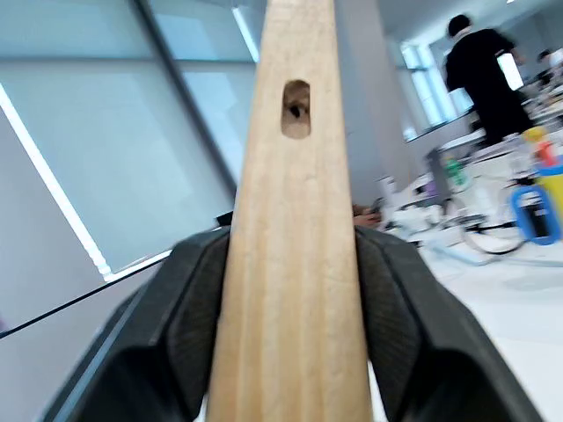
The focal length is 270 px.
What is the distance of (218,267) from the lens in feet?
0.24

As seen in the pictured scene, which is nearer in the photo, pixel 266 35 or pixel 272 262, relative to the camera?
pixel 272 262

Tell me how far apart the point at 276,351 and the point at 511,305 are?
557 millimetres

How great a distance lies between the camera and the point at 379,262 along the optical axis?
6.7 cm

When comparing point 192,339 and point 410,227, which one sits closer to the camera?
point 192,339

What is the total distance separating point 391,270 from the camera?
62mm

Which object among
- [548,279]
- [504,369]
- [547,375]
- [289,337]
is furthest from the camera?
[548,279]

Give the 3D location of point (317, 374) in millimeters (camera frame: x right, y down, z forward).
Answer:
(8, 36, 64)

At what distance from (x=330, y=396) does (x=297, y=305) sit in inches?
0.85

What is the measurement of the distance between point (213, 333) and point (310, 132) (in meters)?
0.07

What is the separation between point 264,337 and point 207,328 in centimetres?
1.4

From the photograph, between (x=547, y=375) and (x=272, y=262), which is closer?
(x=272, y=262)

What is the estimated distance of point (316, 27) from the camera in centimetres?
10.6

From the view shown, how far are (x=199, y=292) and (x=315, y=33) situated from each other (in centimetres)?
10.5

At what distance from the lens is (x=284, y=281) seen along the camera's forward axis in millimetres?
72

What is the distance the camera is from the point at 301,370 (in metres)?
0.06

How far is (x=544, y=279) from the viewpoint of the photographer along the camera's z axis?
0.48m

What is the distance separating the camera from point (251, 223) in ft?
0.26

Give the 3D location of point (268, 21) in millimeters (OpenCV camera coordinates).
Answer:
(-7, -82, 108)

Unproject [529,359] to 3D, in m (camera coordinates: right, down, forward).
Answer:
(0.319, 0.177, 0.344)

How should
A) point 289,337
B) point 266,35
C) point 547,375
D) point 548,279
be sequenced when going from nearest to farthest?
point 289,337 < point 266,35 < point 547,375 < point 548,279

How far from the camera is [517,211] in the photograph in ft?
1.41

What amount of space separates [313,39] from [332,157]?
53 millimetres
